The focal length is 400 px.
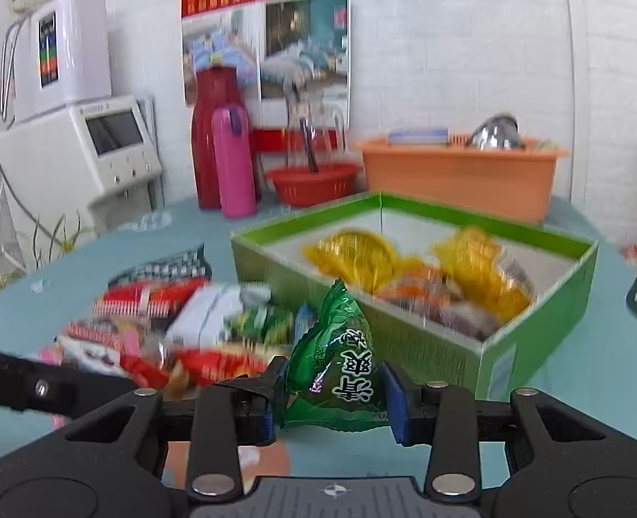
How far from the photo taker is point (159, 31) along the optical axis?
2.773 ft

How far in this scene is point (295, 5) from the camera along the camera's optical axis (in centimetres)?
72.3

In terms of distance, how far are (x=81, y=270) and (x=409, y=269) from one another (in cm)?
48.0

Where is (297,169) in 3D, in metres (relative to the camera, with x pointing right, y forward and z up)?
(-0.042, 0.802, 0.178)

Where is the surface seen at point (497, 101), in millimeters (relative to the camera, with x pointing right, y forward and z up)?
(343, 695, 306)

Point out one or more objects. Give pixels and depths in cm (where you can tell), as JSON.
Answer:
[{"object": "pink bottle", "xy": [234, 162], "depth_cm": 68.6}, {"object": "orange tub", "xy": [461, 173], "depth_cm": 52.5}, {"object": "teal cloth", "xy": [625, 376], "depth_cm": 23.3}, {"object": "open green box", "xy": [543, 327], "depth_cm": 24.1}, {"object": "red basket", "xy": [313, 183], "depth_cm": 69.9}, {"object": "red thermos", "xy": [204, 142]}]

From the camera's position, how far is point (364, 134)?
80.4 centimetres

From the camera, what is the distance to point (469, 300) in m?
0.306

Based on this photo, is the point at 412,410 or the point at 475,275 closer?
the point at 412,410

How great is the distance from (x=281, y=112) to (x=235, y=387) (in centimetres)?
80.0

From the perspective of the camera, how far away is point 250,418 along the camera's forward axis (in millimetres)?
85

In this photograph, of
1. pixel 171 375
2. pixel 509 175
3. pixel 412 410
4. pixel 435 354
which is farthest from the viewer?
pixel 509 175

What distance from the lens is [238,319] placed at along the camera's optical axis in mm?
319

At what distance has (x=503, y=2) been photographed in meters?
0.613

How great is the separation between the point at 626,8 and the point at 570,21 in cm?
14.3

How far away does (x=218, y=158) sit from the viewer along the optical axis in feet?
2.267

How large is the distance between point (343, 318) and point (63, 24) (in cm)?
98.3

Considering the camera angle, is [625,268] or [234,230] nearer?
[625,268]
